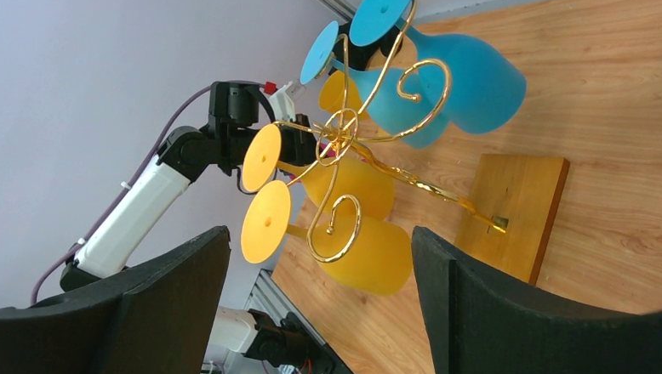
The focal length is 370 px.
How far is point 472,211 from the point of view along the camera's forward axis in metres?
0.426

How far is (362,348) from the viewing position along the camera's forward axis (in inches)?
25.25

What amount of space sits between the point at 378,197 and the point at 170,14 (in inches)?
25.09

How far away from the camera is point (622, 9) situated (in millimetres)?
480

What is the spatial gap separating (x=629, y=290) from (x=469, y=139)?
0.308 metres

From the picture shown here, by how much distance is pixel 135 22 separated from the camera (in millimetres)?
738

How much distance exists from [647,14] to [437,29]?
1.238 feet

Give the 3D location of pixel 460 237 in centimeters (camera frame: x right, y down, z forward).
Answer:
(19.2, 7.5, 53.9)

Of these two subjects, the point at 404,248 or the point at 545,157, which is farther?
the point at 545,157

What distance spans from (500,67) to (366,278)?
24.3 cm

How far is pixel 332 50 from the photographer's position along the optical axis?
0.366 metres

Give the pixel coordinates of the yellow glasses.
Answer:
(364, 255)

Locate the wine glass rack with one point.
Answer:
(513, 200)

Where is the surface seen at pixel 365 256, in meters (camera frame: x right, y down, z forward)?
(0.034, 0.068, 0.358)

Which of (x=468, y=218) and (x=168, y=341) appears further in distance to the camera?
(x=468, y=218)

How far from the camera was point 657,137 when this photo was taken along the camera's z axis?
405 millimetres

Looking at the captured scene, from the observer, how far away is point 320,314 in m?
0.759

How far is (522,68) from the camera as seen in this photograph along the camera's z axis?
0.572 m

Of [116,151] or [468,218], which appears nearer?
[468,218]
